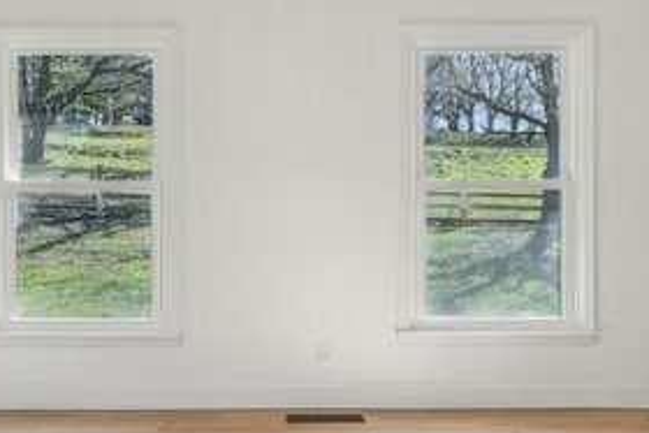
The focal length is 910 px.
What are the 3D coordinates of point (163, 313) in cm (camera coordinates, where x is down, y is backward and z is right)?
(53, -498, -89)

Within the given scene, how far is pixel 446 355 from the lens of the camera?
16.6 feet

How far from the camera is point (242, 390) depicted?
4988 millimetres

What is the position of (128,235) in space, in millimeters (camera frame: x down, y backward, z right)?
(103, -5032, -1095)

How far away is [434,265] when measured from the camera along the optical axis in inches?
202

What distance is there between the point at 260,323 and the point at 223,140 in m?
1.02

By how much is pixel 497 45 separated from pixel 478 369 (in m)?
1.78

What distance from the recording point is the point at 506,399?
506 cm

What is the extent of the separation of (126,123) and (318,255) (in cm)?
129

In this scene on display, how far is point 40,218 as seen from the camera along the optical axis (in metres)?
5.00

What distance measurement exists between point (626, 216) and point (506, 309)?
82cm

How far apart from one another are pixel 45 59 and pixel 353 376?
2439 millimetres

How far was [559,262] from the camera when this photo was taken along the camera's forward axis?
5.16m

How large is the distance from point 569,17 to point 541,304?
5.19ft

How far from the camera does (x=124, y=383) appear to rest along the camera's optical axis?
16.3 feet

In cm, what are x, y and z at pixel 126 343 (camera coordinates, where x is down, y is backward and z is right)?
(70, -496, -109)

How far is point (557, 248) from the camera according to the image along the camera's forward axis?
16.9ft

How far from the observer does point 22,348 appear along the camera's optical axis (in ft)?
16.2
